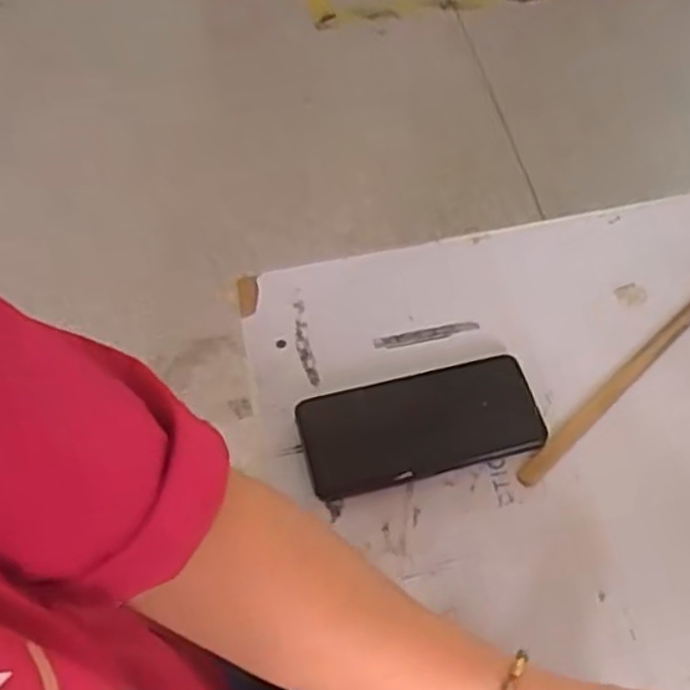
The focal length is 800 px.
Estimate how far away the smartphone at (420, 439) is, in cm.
56.2
